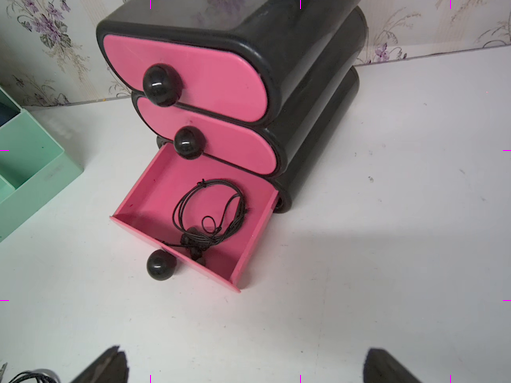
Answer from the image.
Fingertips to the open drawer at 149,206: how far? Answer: That's about 28.0 centimeters.
